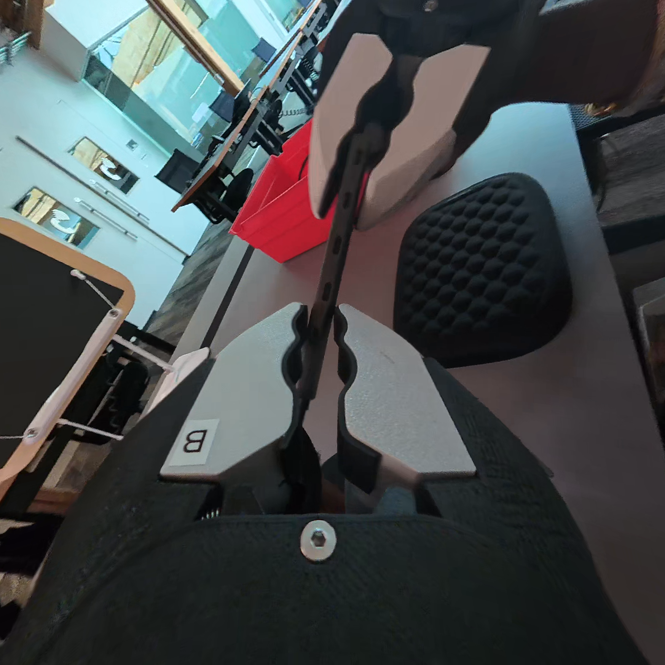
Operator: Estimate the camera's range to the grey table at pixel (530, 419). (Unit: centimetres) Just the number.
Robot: 18.6
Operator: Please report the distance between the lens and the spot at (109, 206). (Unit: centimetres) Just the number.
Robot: 430.2
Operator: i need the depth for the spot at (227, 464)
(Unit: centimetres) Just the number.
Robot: 6.8
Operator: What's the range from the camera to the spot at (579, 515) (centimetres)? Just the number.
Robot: 15.3
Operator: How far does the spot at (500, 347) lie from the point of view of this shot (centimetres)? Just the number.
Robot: 20.7
